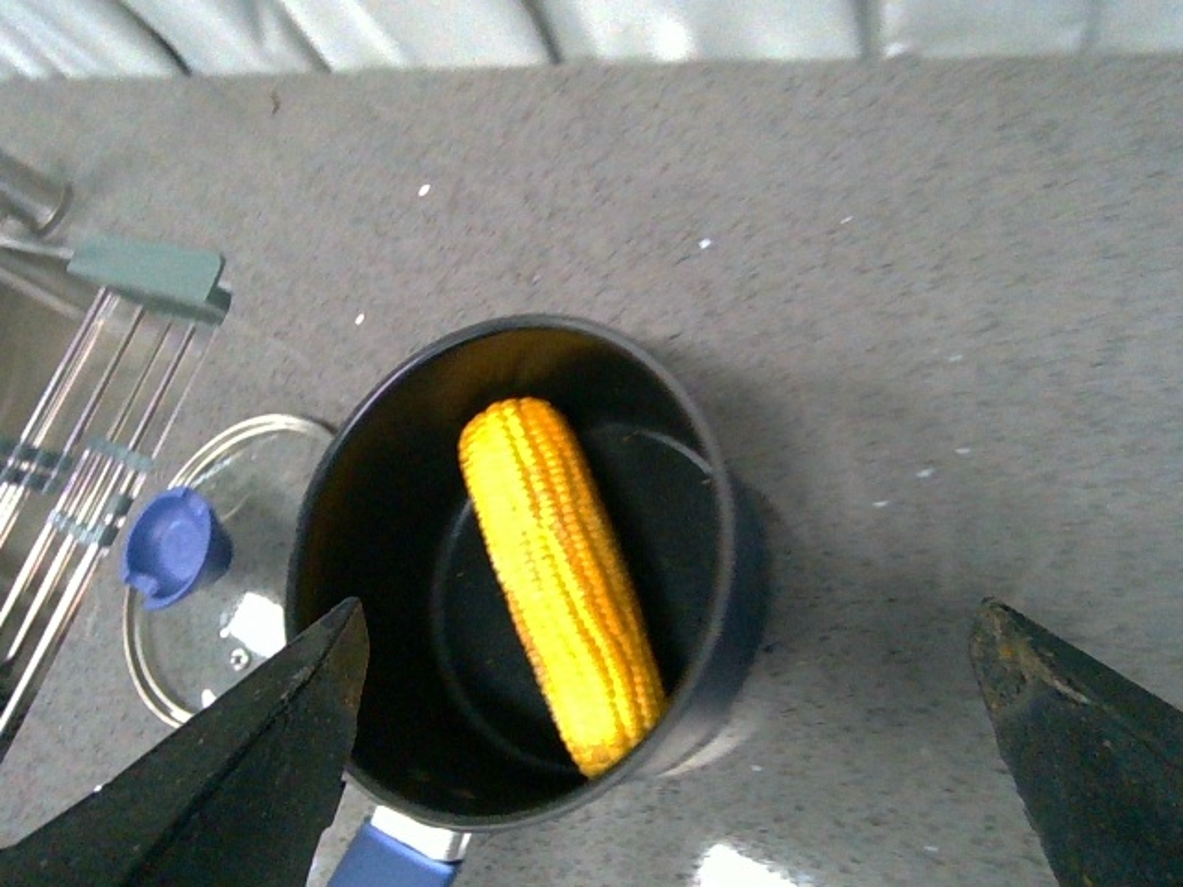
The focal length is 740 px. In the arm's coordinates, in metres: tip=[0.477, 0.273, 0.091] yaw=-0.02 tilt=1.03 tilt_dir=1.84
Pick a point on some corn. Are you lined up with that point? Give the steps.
Corn: at (551, 546)
Spot straight below the gripper: (848, 731)
Gap right in the picture ≈ -0.093 m
Gap up in the picture ≈ 0.064 m
Picture right, in the arm's axes = (cos(yaw), sin(yaw)) = (cos(-0.02), sin(-0.02)) = (1.000, -0.020)
Picture up, in the arm's axes = (-sin(yaw), cos(yaw)) = (0.020, 1.000)
Move = gap right * picture right + gap up * picture up = -0.093 * (1.000, -0.020) + 0.064 * (0.020, 1.000) = (-0.092, 0.066) m
Target = tip + move = (0.477, 0.273) + (-0.092, 0.066) = (0.385, 0.339) m
Length of the move = sqrt((-0.092)^2 + 0.066^2) = 0.113 m
Lined up (within 0.02 m)? 0.113 >= 0.02, so no
